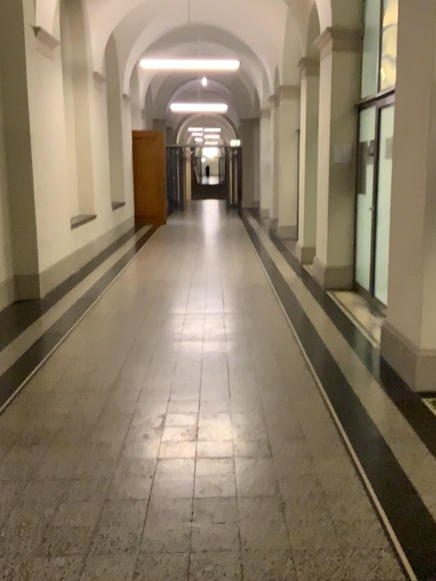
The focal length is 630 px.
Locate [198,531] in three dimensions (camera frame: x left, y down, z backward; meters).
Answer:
(0.08, 1.00, -2.63)

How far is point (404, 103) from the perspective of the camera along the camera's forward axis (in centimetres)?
405

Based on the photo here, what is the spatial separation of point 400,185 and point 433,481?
198 centimetres

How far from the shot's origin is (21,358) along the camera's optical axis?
5.00 meters

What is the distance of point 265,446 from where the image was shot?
3.41 m

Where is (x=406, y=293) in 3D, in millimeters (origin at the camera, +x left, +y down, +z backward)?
(-1293, 23, -4249)

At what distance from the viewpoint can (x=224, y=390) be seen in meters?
4.23

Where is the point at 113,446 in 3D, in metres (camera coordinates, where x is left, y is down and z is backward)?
(0.57, 0.84, -3.42)

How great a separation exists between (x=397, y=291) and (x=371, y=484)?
1.73 m

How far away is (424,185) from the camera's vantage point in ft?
13.1

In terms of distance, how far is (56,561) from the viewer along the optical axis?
2.47 m

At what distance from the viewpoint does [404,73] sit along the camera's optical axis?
4036 mm

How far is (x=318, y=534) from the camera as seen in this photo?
260 cm

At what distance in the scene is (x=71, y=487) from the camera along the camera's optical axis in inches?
118
